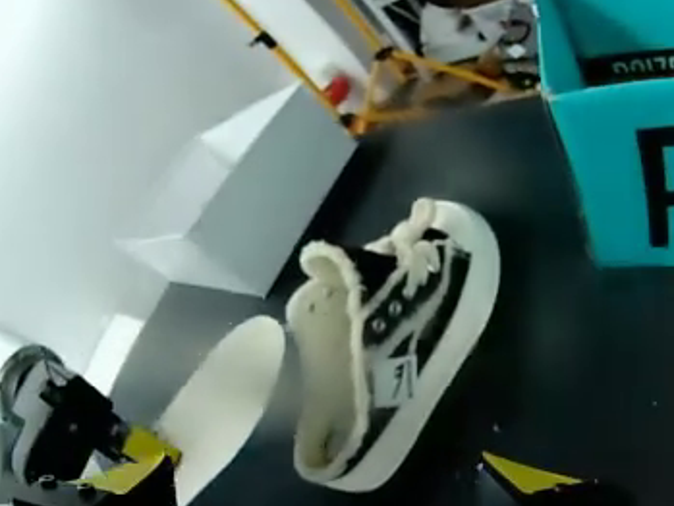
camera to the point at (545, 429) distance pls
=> Approximately 0.226m
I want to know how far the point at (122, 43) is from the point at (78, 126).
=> Approximately 0.462m
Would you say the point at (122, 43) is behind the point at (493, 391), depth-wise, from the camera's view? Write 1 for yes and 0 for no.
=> 1
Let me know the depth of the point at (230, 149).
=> Approximately 0.815m
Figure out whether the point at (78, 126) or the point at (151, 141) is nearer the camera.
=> The point at (78, 126)
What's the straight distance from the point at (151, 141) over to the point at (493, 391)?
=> Approximately 1.733m
